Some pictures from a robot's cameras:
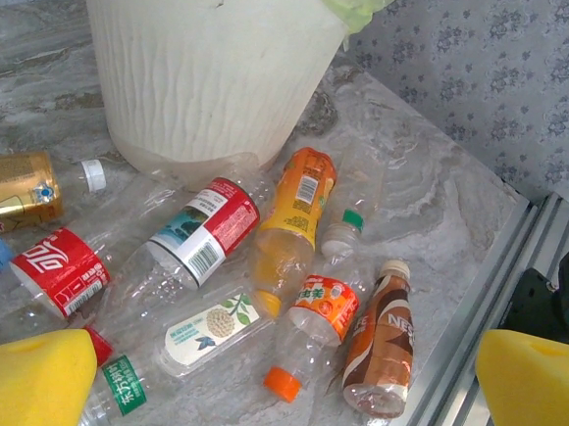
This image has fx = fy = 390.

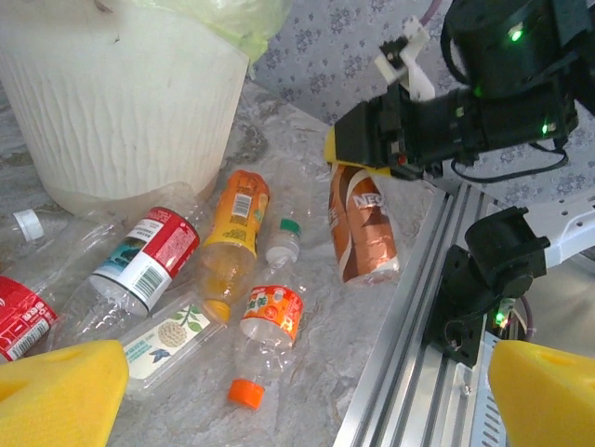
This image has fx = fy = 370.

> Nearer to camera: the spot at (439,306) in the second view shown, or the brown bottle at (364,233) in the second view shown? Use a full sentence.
Of the spot at (439,306) in the second view shown and the brown bottle at (364,233) in the second view shown, the lower depth value goes to the brown bottle at (364,233) in the second view shown.
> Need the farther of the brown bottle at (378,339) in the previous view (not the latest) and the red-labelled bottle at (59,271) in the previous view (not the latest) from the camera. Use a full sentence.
Of the brown bottle at (378,339) in the previous view (not the latest) and the red-labelled bottle at (59,271) in the previous view (not the latest), the one with the larger depth is the brown bottle.
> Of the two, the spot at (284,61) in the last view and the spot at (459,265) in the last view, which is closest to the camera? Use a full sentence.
From the camera's viewpoint, the closer of the spot at (284,61) in the last view and the spot at (459,265) in the last view is the spot at (459,265) in the last view.
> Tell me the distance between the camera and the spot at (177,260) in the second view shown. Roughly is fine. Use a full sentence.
The picture puts the spot at (177,260) in the second view shown at a depth of 36 centimetres.
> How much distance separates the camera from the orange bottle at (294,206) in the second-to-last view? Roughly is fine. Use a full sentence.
Looking through the camera, the orange bottle at (294,206) in the second-to-last view is about 40 centimetres away.
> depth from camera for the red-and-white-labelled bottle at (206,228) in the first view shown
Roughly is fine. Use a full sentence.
The range from the camera to the red-and-white-labelled bottle at (206,228) in the first view shown is 34 centimetres.
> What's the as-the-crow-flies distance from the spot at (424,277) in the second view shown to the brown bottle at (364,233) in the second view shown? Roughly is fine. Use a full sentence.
The estimated distance from the brown bottle at (364,233) in the second view shown to the spot at (424,277) in the second view shown is 24 centimetres.
